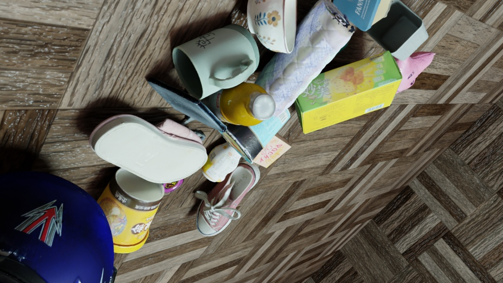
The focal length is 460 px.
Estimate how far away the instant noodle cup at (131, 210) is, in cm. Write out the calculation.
Endpoints: (144, 179), (115, 253)
True size: about 14.1 cm
Size in the image = sqrt((144 - 115)^2 + (253 - 179)^2) = 79 px
Depth = focal length * true size / size in the image = 460 * 14.1 / 79 = 82.1 cm
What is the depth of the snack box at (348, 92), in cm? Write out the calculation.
Endpoints: (296, 110), (401, 74)
True size: about 23.3 cm
Size in the image = sqrt((401 - 296)^2 + (110 - 74)^2) = 111 px
Depth = focal length * true size / size in the image = 460 * 23.3 / 111 = 96.6 cm
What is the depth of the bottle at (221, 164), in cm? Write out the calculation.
Endpoints: (234, 148), (205, 177)
True size: about 8.5 cm
Size in the image = sqrt((234 - 205)^2 + (177 - 148)^2) = 41 px
Depth = focal length * true size / size in the image = 460 * 8.5 / 41 = 95.4 cm
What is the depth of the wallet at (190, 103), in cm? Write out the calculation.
Endpoints: (151, 86), (226, 125)
True size: about 13.0 cm
Size in the image = sqrt((226 - 151)^2 + (125 - 86)^2) = 85 px
Depth = focal length * true size / size in the image = 460 * 13.0 / 85 = 70.4 cm
